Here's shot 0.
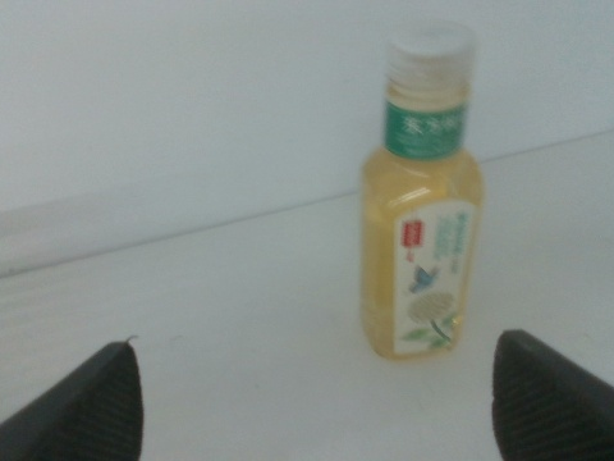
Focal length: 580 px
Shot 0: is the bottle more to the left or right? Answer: right
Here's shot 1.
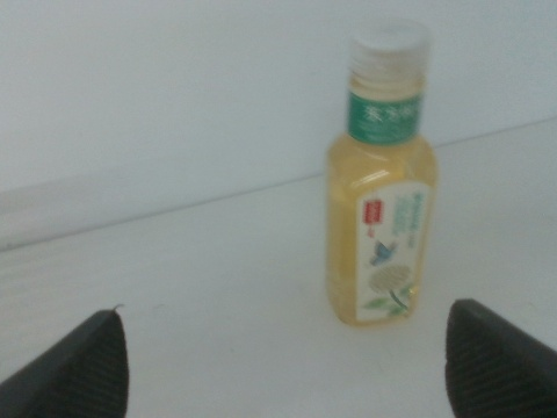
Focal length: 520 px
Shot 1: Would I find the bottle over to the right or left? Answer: right
